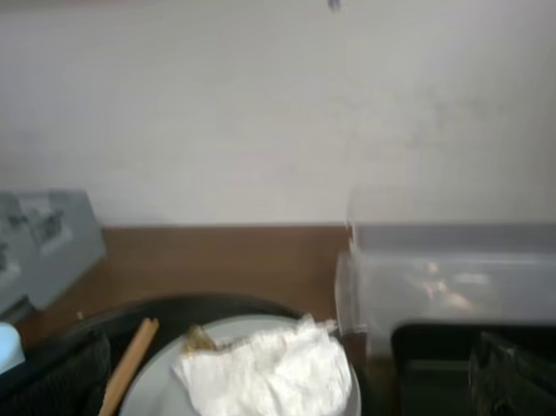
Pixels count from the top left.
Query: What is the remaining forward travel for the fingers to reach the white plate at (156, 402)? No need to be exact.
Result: 15 cm from the fingertips.
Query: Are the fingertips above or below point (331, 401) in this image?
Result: In the image, the fingertips are above point (331, 401).
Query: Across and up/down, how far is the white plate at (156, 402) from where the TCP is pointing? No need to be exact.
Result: About 11 cm to the left and 21 cm down.
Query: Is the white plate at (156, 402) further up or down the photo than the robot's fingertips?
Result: In the photo, the white plate at (156, 402) appears further down.
